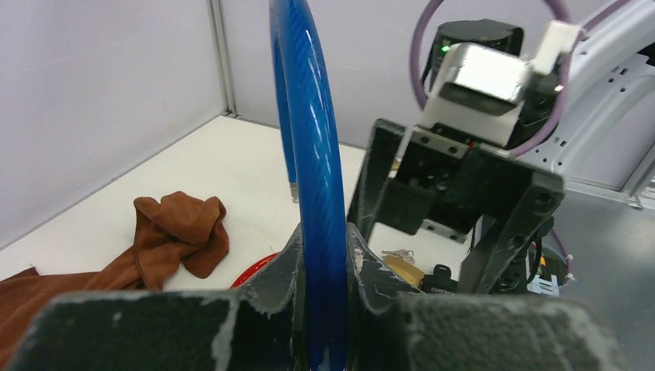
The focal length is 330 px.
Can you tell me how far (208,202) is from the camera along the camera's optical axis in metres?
0.545

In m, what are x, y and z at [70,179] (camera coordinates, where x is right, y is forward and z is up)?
(-0.507, 0.639, 0.013)

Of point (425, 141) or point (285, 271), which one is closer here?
point (285, 271)

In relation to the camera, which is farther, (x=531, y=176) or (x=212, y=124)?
(x=212, y=124)

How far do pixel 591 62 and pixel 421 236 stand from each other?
1.160 ft

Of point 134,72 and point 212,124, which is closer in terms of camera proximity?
point 134,72

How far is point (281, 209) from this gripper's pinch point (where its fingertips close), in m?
0.497

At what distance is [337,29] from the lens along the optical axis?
2.516 ft

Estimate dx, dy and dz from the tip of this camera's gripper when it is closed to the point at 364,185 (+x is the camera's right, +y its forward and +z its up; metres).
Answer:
(0.024, 0.081, 0.019)

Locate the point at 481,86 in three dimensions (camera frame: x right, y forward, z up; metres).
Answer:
(0.079, 0.176, 0.053)

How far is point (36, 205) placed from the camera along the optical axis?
596mm

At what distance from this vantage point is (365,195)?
0.757 feet

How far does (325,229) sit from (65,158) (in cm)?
73.3

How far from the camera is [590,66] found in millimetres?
324

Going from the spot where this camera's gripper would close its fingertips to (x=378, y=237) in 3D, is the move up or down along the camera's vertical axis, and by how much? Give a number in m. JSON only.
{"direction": "down", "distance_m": 0.071}

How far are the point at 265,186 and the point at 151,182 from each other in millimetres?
240

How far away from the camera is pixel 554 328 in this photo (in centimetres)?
3.3

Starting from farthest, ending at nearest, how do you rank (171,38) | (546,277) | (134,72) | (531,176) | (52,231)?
(171,38) > (134,72) > (52,231) > (546,277) > (531,176)

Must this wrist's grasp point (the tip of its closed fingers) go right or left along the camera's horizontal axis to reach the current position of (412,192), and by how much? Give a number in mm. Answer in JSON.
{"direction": "right", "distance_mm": 62}

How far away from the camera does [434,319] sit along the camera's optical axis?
0.033 meters

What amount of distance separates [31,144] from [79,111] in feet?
0.317

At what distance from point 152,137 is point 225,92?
0.273 meters

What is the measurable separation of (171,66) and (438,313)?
0.902 m

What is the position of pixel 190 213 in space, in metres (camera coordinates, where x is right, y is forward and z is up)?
(-0.217, 0.508, -0.041)

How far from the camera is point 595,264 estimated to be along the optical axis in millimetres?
550

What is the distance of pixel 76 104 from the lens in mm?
614

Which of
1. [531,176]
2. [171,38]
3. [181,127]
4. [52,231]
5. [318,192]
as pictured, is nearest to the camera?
[318,192]
